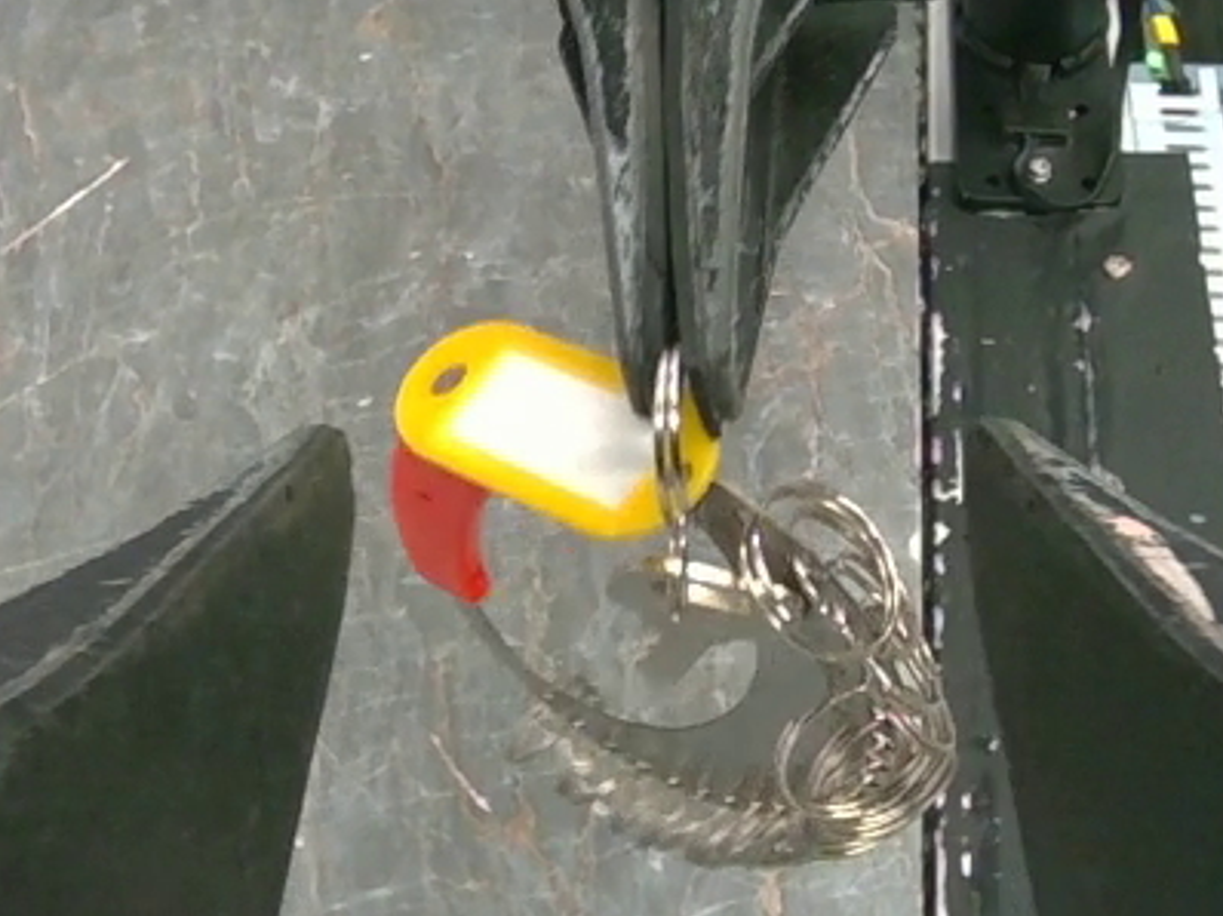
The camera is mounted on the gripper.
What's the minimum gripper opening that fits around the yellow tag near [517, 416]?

20mm

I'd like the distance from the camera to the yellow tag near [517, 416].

164mm

